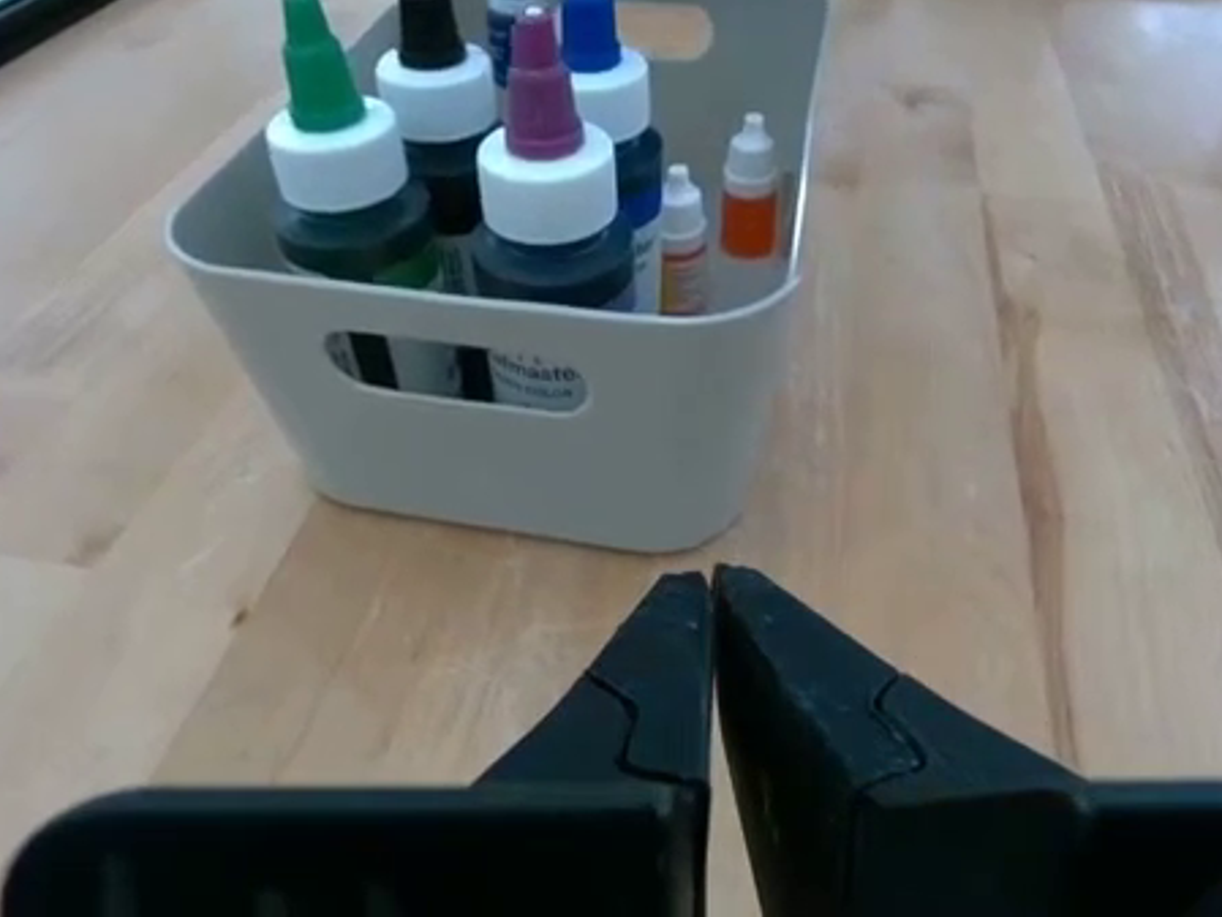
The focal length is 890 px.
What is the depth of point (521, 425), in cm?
19.6
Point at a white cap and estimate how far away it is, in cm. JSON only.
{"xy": [336, 167], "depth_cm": 18.0}
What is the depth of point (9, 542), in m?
0.235
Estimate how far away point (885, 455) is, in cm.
25.0
